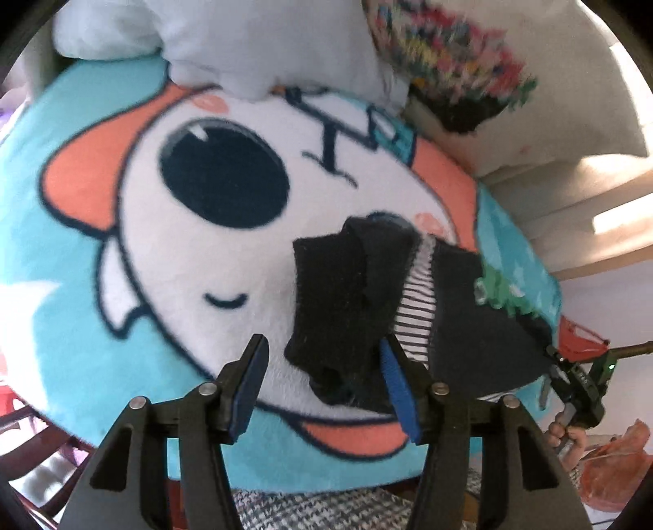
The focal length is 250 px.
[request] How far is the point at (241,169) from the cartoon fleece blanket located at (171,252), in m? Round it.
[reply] Approx. 0.08m
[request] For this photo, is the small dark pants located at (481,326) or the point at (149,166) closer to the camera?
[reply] The point at (149,166)
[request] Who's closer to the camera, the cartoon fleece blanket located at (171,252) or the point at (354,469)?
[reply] The cartoon fleece blanket located at (171,252)
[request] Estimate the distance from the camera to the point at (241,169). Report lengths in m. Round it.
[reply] Approx. 0.16m
